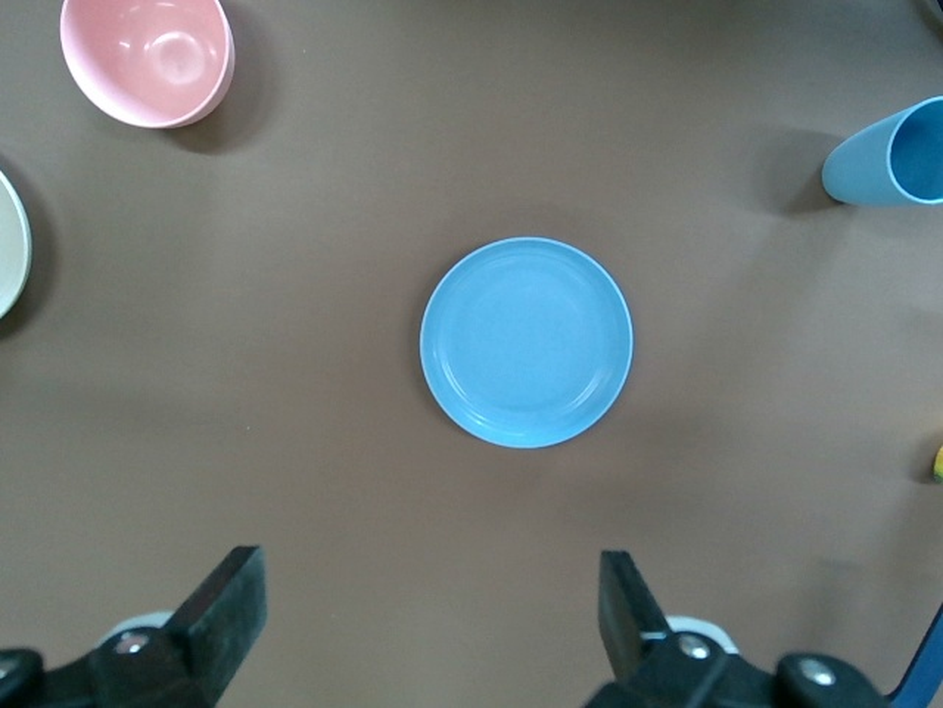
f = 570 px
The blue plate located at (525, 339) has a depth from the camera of 54.9cm.
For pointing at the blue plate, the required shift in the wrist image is up.
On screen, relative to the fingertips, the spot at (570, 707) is lower.
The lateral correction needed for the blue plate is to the right.
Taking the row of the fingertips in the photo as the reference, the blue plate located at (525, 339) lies above it.
